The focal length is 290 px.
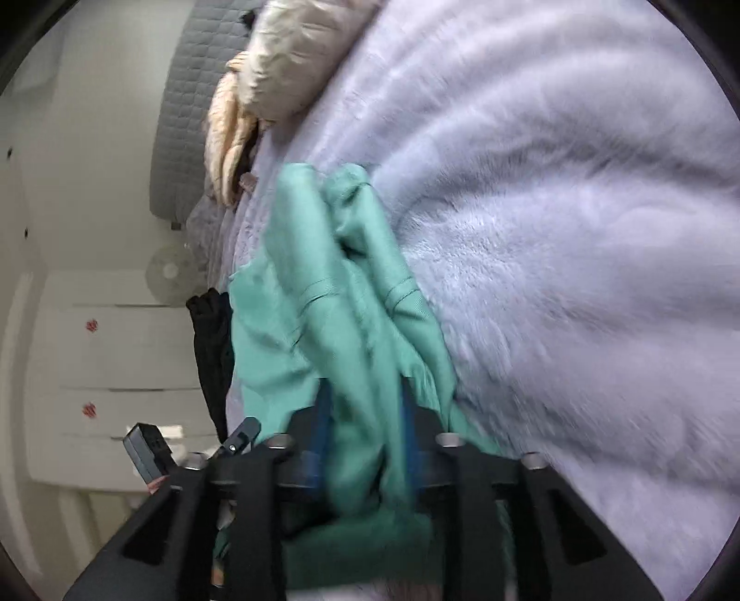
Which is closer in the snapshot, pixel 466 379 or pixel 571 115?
pixel 571 115

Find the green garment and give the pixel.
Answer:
(333, 301)

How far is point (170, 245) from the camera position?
6.414 feet

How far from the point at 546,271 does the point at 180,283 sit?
98.51 inches

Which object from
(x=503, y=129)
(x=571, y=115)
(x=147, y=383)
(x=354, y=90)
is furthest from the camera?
(x=147, y=383)

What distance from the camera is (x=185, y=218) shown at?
1.62m

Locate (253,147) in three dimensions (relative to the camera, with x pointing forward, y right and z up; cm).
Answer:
(61.5, -29.2, 43.9)

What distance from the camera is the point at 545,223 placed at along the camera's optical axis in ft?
0.32

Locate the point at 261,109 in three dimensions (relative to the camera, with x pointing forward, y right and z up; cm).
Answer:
(32.8, -15.6, 30.8)

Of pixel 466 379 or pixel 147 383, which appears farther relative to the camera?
pixel 147 383

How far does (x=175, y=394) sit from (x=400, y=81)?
2.35m

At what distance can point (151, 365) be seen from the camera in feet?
5.82

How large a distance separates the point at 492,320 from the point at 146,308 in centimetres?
268.8

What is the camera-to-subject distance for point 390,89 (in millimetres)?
166

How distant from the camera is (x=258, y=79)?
265 mm

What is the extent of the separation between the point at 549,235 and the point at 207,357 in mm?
848

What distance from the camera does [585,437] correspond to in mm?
79

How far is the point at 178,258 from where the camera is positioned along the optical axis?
1.95 metres
